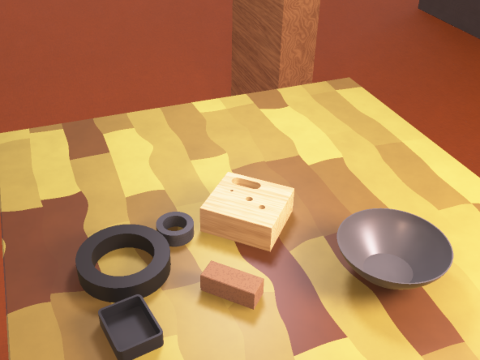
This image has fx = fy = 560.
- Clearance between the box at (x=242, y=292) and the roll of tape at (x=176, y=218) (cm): 6.6 cm
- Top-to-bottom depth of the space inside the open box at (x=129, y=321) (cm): 1.6 cm
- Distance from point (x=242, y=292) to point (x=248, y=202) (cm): 14.6 cm
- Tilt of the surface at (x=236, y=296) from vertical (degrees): 0 deg
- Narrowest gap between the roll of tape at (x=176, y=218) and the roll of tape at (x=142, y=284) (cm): 0.5 cm
